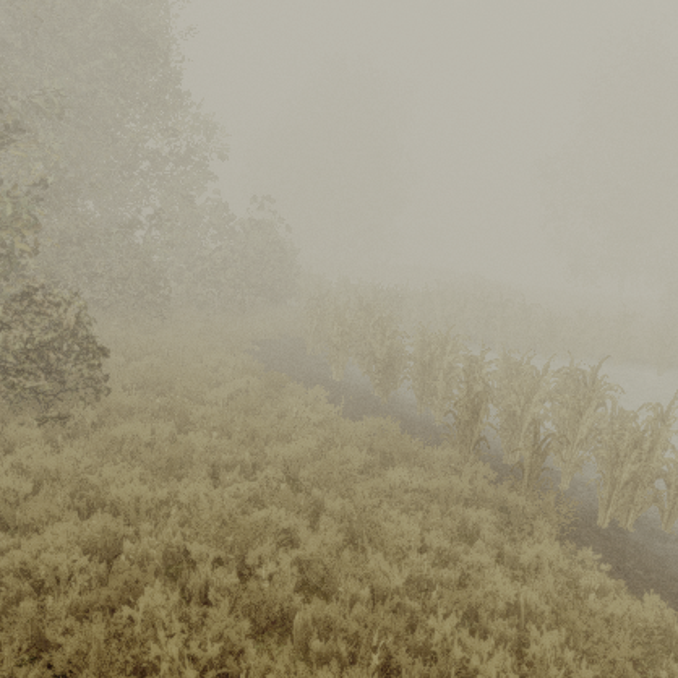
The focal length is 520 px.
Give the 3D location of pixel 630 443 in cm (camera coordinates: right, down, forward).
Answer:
(409, 150, 716)

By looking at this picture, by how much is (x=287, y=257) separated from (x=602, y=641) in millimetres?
19827

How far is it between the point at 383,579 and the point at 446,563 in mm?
1332

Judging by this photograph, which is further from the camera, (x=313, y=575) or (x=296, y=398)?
(x=296, y=398)

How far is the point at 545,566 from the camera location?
553cm

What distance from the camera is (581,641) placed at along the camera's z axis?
4391 mm

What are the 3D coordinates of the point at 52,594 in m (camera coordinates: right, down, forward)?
(-2.64, 2.37, 4.62)

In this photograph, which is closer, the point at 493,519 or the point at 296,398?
the point at 493,519

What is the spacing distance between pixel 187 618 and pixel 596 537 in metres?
5.68

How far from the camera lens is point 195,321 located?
16816mm

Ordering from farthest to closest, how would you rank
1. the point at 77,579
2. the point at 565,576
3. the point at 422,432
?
the point at 422,432 > the point at 565,576 > the point at 77,579

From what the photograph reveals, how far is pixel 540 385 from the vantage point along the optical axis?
10.3 meters

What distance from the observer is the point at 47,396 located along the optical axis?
8.83 m

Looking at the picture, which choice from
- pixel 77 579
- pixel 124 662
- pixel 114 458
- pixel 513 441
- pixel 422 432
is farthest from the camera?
pixel 422 432

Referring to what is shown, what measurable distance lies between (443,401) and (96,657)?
27.6ft

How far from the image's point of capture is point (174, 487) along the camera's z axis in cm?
692

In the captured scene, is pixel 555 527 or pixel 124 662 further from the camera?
pixel 555 527

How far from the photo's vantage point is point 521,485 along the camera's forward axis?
24.6 ft

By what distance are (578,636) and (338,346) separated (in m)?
9.92

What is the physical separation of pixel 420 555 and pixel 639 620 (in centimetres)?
224

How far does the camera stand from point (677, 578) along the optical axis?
20.7ft
